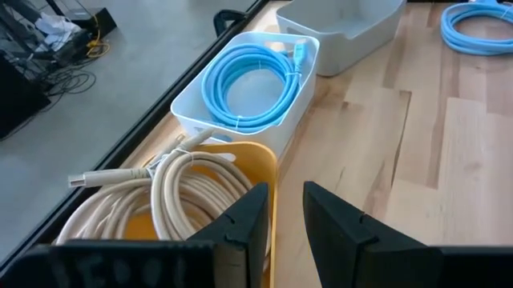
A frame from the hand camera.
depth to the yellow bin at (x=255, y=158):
27.1 cm
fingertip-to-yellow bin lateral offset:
left by 1.4 cm
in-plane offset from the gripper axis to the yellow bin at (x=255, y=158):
left by 1.4 cm, down by 4.9 cm
